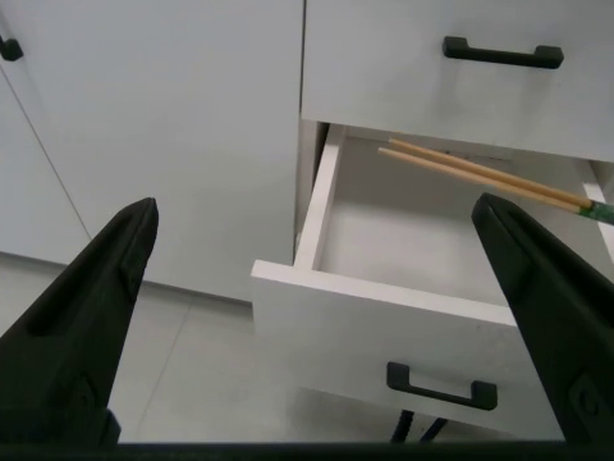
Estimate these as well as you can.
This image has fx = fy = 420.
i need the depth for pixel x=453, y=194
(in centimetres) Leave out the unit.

67.4

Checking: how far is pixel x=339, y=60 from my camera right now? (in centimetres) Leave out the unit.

43.5

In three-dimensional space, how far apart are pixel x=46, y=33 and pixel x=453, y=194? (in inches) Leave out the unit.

23.3

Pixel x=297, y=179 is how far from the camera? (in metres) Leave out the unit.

0.559

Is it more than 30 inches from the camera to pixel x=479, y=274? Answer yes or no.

no

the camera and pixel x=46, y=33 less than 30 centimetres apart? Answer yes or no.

no

